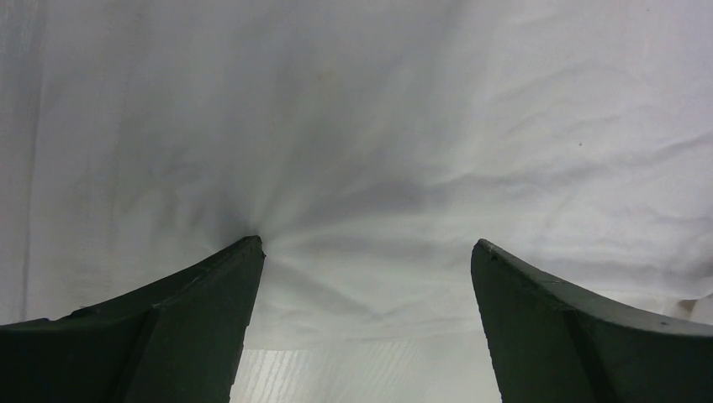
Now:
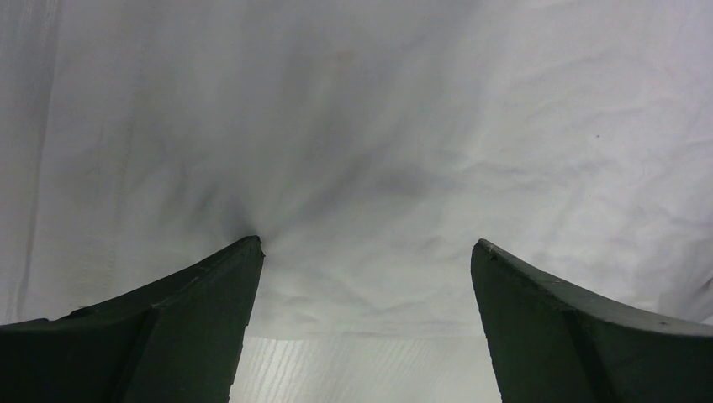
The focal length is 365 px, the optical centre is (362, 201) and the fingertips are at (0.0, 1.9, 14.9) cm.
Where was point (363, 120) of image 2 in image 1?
[351, 134]
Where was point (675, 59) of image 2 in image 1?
[652, 67]
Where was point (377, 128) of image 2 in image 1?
[364, 143]
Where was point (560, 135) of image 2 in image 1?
[544, 144]
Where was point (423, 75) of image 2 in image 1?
[406, 92]
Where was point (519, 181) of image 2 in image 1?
[506, 188]
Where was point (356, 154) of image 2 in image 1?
[345, 166]
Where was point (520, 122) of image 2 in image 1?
[503, 134]
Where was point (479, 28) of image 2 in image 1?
[460, 45]
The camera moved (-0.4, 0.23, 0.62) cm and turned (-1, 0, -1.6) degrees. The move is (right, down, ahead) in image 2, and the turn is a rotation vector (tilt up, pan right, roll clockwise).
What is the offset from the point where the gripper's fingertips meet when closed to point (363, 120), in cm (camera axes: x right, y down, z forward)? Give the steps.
Same point in image 1: (351, 134)
Lens distortion: small
Corrected for the turn = (351, 134) rotated by (1, 0, 1.6) degrees = (353, 127)
Disparity in x = 353 - 363 = -10 px
Pixels from centre = 353 - 362 = -9 px
Depth = (focal length × move right - pixels from centre × move ahead) / disparity = (365 × (-0.4) - (-9) × 0.62) / (-10) = (-146 - (-5.58)) / (-10) = -140.42 / (-10) = 14.0 cm
Right of the camera = (x - centre x) × depth / focal length = (363 - 362) × 14.0 / 365 = 0.0 cm
Down from the camera = (y - centre y) × depth / focal length = (120 - 201) × 14.0 / 365 = -3.1 cm
Offset = (right, down, depth) - fingertips = (0.0, -3.1, 14.0) - (0.0, 1.9, 14.9) = (0.0, -5.0, -0.9) cm
Between the fingers? no
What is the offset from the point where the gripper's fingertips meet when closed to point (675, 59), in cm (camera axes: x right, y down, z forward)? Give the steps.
Same point in image 1: (652, 67)
Lens distortion: small
Corrected for the turn = (652, 67) rotated by (1, 0, 1.6) degrees = (658, 68)
Disparity in x = 658 - 675 = -17 px
Pixels from centre = 658 - 362 = 296 px
Depth = (focal length × move right - pixels from centre × move ahead) / disparity = (365 × (-0.4) - 296 × 0.62) / (-17) = (-146 - 183.52) / (-17) = -329.52 / (-17) = 19.4 cm
Right of the camera ≈ 16.9 cm
Down from the camera ≈ -7.7 cm
Offset = (right, down, depth) - fingertips = (16.9, -7.7, 19.4) - (0.0, 1.9, 14.9) = (16.9, -9.6, 4.5) cm
Between the fingers? no
